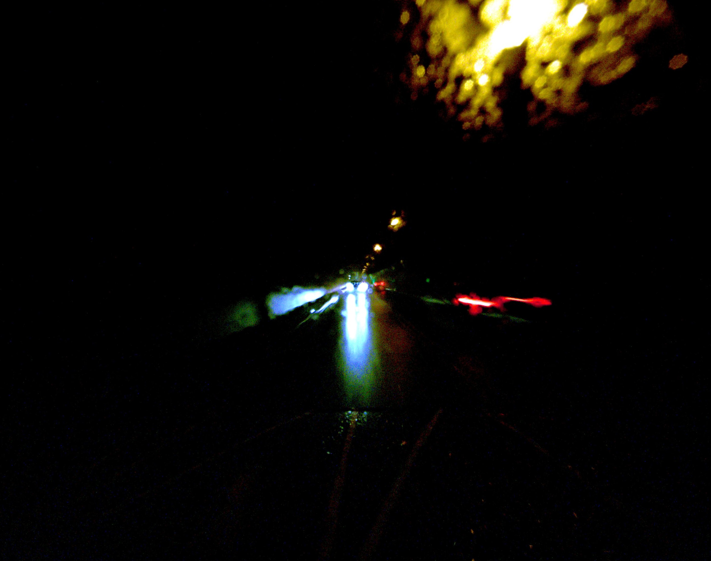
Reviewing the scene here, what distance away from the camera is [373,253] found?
1198 inches

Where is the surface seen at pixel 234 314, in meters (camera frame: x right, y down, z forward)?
(-3.40, 0.85, 6.93)

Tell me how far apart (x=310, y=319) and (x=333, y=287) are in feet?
77.1

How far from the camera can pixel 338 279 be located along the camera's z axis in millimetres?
44740

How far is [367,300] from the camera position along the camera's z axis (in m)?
21.3

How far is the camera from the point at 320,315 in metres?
12.6

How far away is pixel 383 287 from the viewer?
36979 millimetres

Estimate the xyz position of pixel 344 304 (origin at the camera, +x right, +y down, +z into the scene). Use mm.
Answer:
(-878, 1509, 17965)

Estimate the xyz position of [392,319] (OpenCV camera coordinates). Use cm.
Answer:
(154, 157, 1067)

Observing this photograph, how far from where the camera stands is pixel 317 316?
490 inches

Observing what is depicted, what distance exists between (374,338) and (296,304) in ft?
23.6

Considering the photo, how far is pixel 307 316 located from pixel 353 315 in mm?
2356

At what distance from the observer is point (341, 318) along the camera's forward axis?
1129 cm

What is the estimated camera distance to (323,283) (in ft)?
83.2

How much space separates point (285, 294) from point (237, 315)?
4.94m

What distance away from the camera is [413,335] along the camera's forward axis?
290 inches
